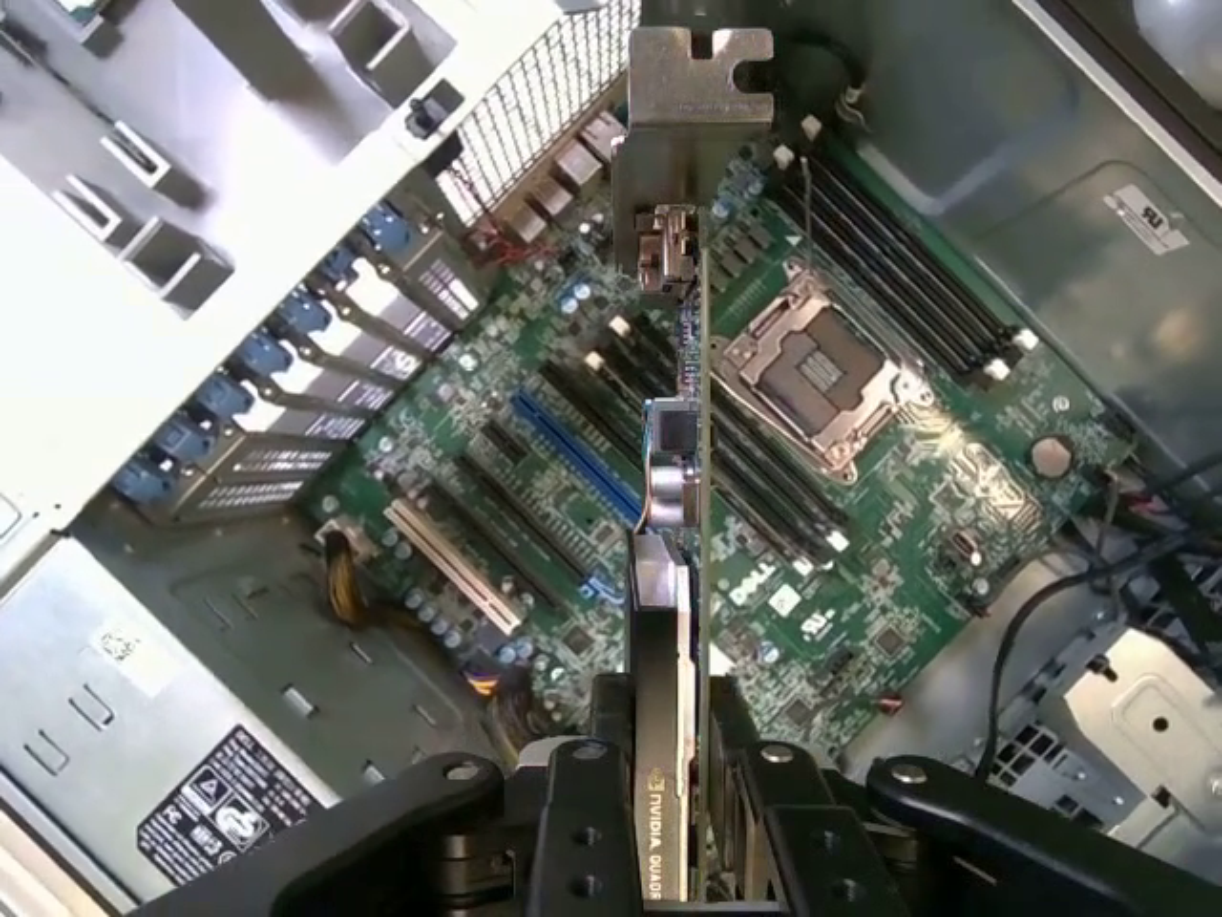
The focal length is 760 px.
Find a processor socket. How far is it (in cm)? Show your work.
Location: (804, 367)
Edges: (758, 318), (874, 434)
Apparent size = √((874 - 758)² + (434 - 318)²) = 164 px
Physical size ≈ 8.2 cm
Depth = focal length · physical size / apparent size = 760 · 8.2 / 164 = 38.0 cm
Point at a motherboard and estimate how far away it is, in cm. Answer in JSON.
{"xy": [888, 476], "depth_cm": 37.7}
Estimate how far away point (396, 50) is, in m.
0.359
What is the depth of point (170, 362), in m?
0.228
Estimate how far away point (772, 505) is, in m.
0.375
